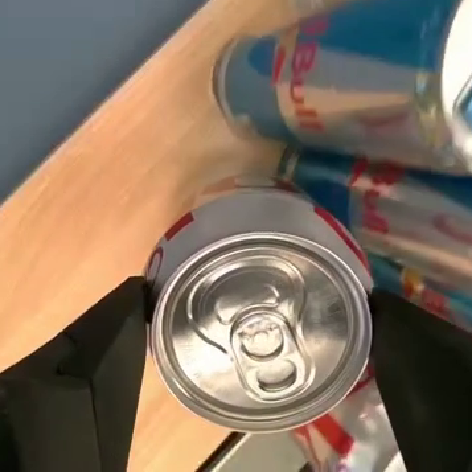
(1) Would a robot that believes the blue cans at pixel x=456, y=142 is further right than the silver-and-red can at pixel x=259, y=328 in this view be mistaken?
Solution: No.
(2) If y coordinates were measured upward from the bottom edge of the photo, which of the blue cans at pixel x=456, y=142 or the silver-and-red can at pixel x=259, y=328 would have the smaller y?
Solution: The silver-and-red can.
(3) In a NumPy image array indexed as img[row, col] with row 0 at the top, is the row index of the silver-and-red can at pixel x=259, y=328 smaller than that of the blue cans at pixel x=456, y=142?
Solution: No.
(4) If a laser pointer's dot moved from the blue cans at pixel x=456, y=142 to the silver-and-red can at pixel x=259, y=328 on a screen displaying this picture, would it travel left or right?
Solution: Left.
